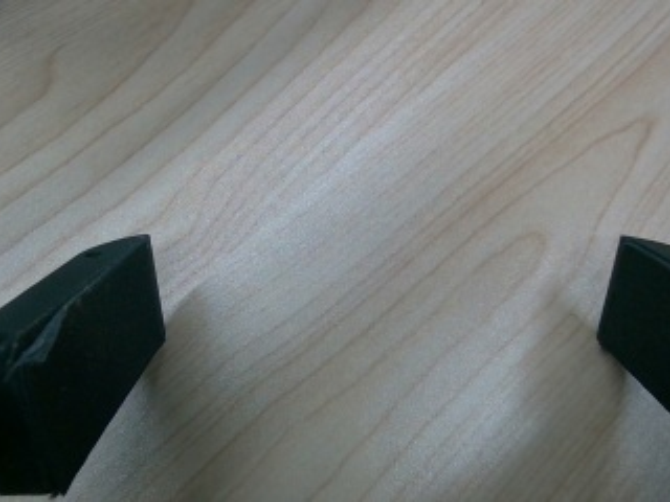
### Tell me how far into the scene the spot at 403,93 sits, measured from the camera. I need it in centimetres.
about 13.7 cm

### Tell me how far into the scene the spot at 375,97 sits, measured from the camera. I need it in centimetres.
about 13.6 cm

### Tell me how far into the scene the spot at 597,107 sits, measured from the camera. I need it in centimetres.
about 13.4 cm

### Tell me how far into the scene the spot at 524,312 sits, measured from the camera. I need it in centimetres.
about 10.7 cm

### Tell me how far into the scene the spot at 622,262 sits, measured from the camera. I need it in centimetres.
about 8.3 cm

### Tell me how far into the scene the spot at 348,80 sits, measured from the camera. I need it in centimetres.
about 13.9 cm

